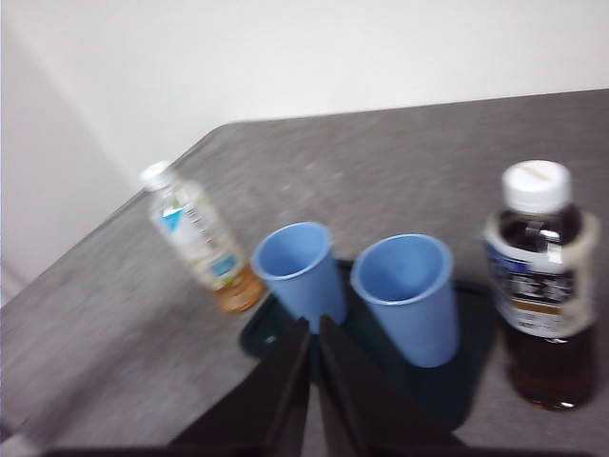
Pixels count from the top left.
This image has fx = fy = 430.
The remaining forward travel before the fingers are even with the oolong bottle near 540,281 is 0.114 meters.
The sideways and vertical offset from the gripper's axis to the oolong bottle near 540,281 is 0.129 meters to the right and 0.046 meters down.
